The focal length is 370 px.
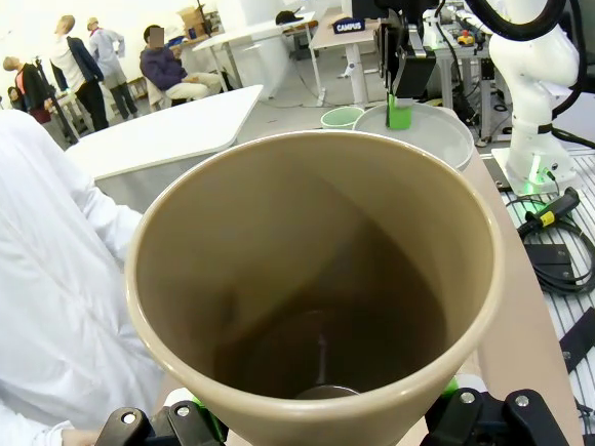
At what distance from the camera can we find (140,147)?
1.413 metres

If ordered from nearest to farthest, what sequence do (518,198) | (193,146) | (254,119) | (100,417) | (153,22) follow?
1. (100,417)
2. (518,198)
3. (193,146)
4. (254,119)
5. (153,22)

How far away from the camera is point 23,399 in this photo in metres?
0.386

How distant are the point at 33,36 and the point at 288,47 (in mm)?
3532

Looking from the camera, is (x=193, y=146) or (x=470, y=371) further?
(x=193, y=146)

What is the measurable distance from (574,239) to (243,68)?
379.6 centimetres

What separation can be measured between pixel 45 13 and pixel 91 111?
6.159 feet

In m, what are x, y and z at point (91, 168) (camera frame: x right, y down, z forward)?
(-0.872, -0.234, 1.407)

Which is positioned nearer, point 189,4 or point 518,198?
point 518,198

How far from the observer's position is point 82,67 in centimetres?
330.8

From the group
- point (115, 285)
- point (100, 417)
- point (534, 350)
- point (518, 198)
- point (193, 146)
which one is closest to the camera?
point (534, 350)

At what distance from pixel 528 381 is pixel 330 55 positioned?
200.12 inches

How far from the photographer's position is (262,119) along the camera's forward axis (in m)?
3.590

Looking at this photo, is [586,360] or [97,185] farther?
[97,185]

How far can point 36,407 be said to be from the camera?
1.317 feet

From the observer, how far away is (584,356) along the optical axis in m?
0.489

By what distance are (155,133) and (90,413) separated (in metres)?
1.259

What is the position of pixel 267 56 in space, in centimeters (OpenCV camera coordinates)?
(-34.1, -185.7, 388.3)

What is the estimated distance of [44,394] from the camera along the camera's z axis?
40.5 cm

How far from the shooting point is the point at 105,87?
4519 millimetres

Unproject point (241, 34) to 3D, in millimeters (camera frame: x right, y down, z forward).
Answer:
(-546, -1837, 3289)

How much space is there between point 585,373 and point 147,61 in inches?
160.45

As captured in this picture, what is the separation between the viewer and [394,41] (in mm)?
322
